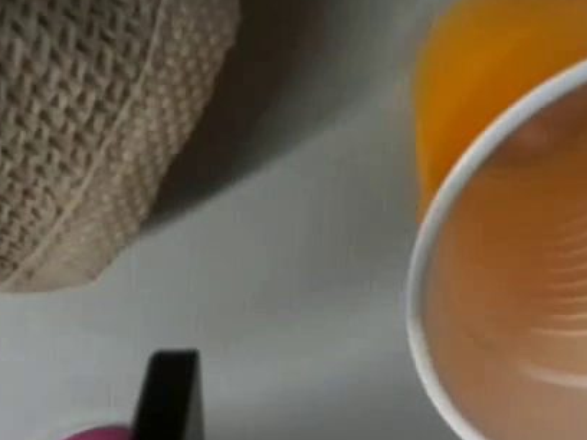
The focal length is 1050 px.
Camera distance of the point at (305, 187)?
30.6 centimeters
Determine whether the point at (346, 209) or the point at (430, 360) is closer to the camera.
the point at (430, 360)
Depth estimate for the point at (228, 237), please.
31.3 centimeters
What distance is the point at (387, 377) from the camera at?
33.7 centimeters
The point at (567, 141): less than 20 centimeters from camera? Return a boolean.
false
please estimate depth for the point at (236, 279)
31.9 centimeters
